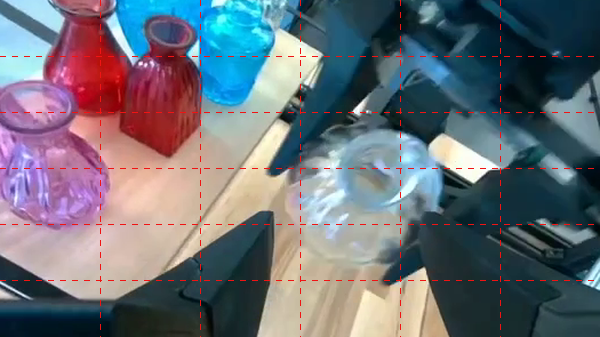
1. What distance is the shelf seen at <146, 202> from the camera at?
Approximately 30cm
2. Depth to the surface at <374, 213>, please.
Approximately 13cm
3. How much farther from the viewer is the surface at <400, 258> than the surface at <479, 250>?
Approximately 7cm
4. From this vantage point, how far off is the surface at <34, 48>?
Approximately 159cm
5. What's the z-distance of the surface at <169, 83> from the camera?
Approximately 29cm
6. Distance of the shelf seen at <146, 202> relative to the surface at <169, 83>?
Approximately 10cm
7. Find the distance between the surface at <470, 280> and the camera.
Approximately 8cm
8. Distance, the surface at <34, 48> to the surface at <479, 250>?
Approximately 197cm
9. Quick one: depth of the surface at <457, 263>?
Approximately 8cm
